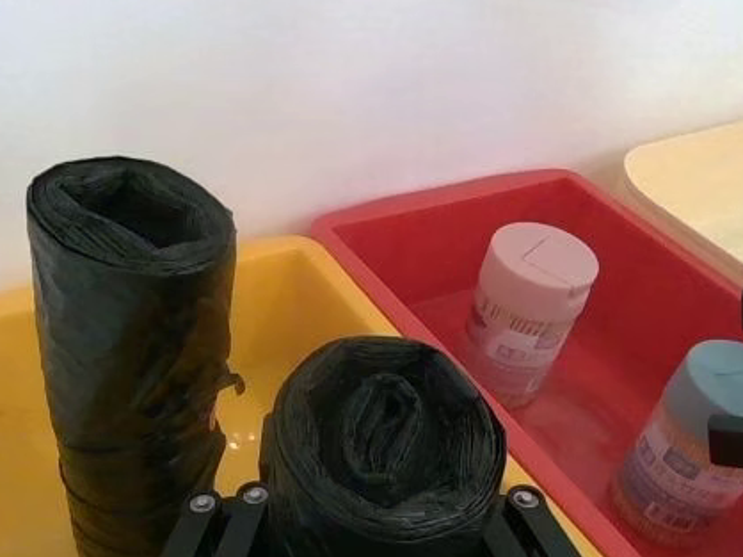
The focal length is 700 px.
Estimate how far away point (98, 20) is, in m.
0.231
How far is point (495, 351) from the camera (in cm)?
34.9
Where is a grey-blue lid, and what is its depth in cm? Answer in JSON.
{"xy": [724, 376], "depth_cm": 27.7}
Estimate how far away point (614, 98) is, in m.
0.423
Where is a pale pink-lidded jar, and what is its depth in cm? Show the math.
Pixel: (539, 269)
Endpoints: (475, 293), (568, 332)
Apparent span = √((568 − 475)² + (332 − 293)²) = 101 px
Real span ≈ 4.9 cm
Distance = focal length × real span / apparent span = 700 × 4.9 / 101 = 34.0 cm
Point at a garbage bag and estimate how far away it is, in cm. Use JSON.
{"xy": [132, 242], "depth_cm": 15.6}
